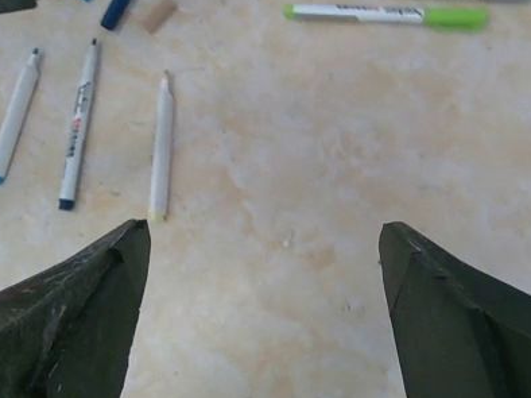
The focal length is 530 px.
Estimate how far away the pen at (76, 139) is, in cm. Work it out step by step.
Physical span: about 13.3 cm
Endpoints: (65, 210), (93, 40)
Apparent span = sqrt((93 - 65)^2 + (210 - 40)^2) = 172 px
Distance = focal length * physical span / apparent span = 530 * 13.3 / 172 = 41.0 cm
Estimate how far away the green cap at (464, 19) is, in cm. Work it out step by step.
Physical span: about 4.1 cm
Endpoints: (425, 19), (487, 19)
Apparent span = 487 - 425 = 62 px
Distance = focal length * physical span / apparent span = 530 * 4.1 / 62 = 35.0 cm
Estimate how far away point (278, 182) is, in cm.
36.3
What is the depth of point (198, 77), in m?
0.393
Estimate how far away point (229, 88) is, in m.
0.387
